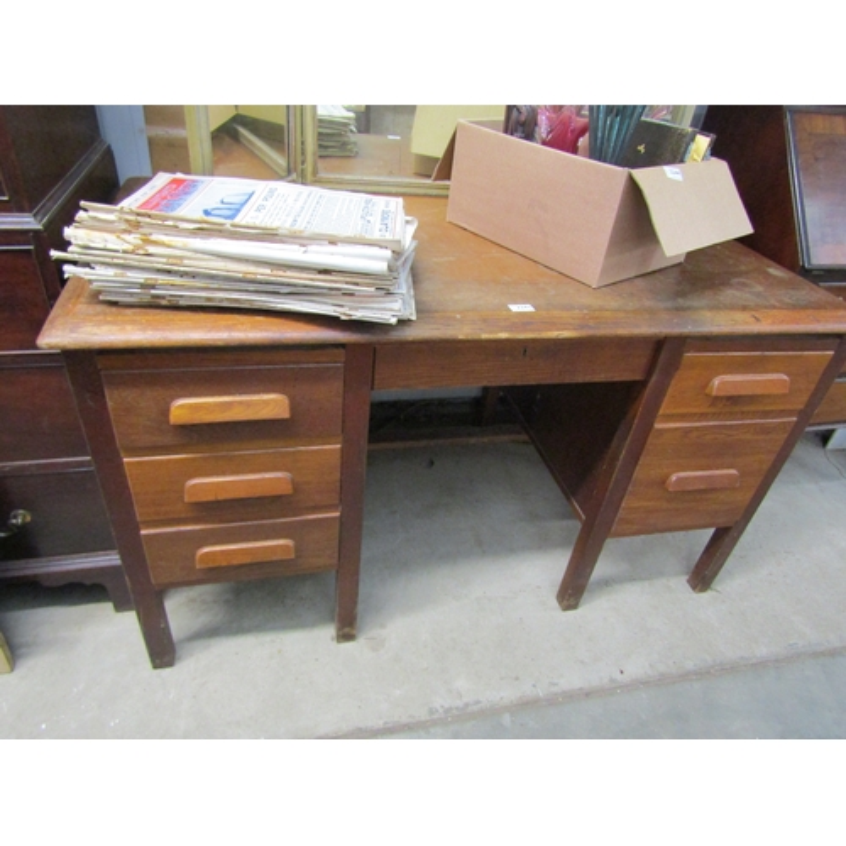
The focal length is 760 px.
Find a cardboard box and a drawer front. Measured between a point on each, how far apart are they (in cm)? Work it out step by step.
Cardboard box: at (586, 205), depth ≈ 149.6 cm
Drawer front: at (224, 406), depth ≈ 129.9 cm
Gap across the image ≈ 77.0 cm
Depth gap = 149.6 − 129.9 = 19.7 cm
Distance = √(gap across the image² + depth gap²) = √(77.0² + 19.7²) = 79.5 cm
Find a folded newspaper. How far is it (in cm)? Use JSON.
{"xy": [249, 247], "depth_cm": 122.1}
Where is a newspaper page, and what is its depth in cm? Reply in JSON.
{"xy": [276, 207], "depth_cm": 135.0}
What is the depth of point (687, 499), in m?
1.77
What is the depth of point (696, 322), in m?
1.47
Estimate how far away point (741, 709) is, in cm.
175.1
